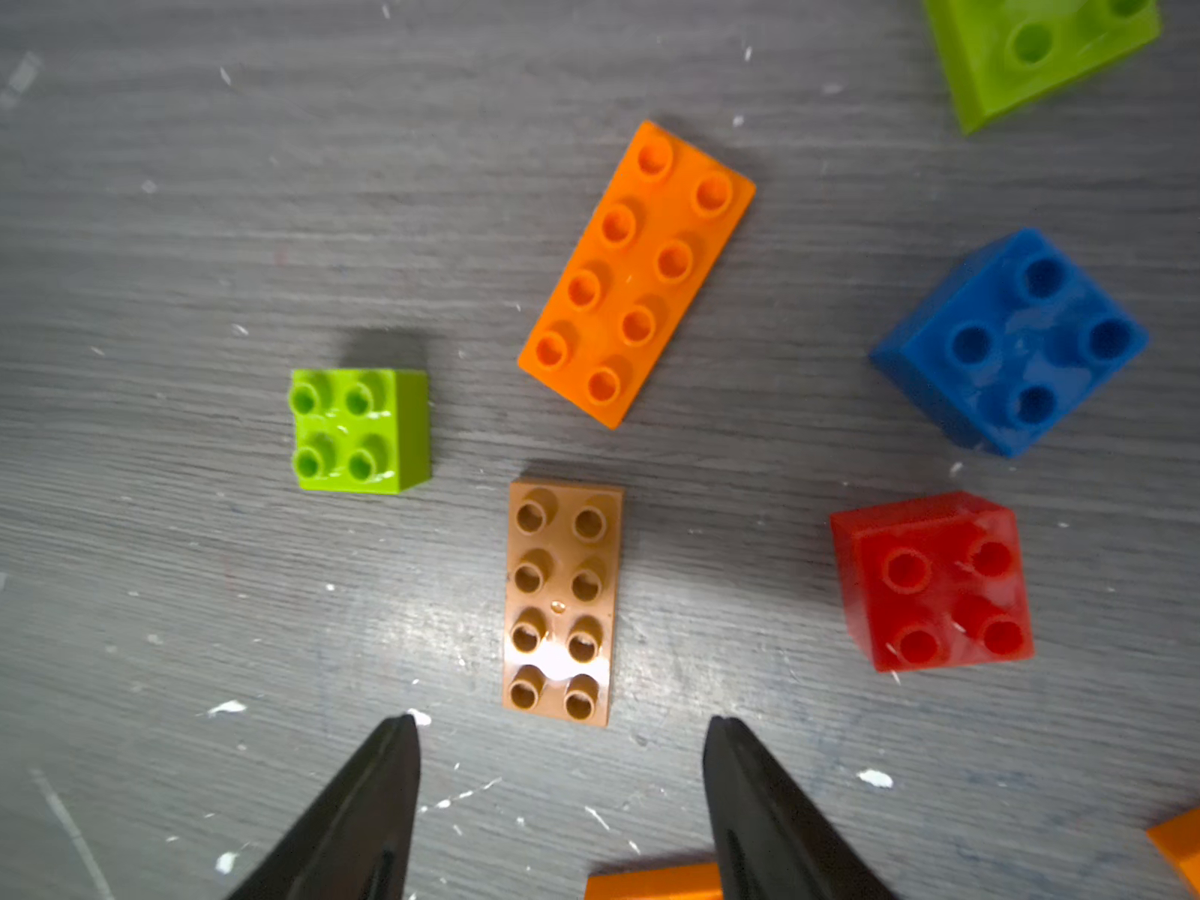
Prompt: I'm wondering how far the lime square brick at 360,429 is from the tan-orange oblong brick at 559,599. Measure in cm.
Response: 7.0cm.

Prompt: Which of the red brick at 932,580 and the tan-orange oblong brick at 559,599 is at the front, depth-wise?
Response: The red brick.

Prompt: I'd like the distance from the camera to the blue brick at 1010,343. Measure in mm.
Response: 101mm.

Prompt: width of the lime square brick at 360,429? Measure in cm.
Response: 3.6cm.

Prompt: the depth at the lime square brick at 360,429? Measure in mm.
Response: 138mm.

